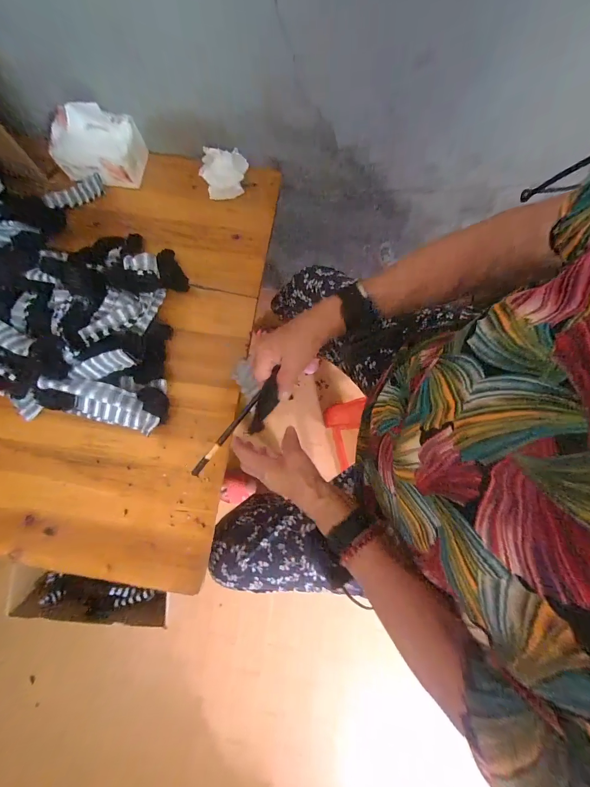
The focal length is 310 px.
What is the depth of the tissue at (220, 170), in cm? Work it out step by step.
Opposite edges: (219, 148), (219, 200)
Real size: about 9.6 cm
Size in pixels = 200 - 148 = 52 px
Depth = focal length * real size / size in pixels = 310 * 9.6 / 52 = 57.2 cm
